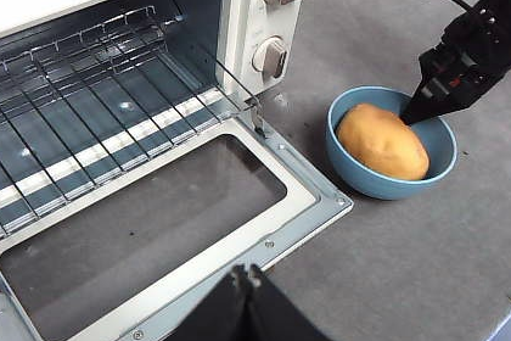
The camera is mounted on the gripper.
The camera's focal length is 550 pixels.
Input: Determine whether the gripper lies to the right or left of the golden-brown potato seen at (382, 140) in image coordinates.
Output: left
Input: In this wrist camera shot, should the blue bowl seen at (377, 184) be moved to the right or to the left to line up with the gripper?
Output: left
